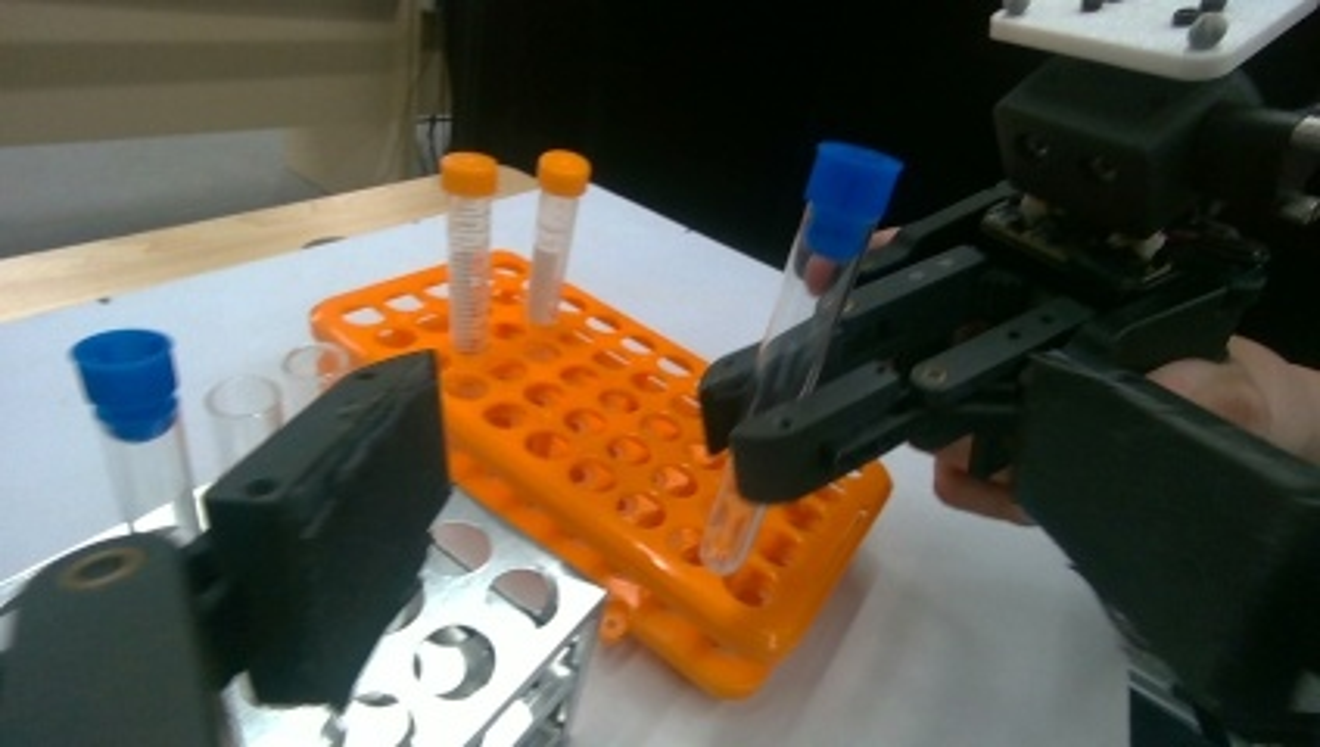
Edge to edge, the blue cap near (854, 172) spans 0.016 m.
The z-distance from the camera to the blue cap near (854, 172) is 0.126 m.
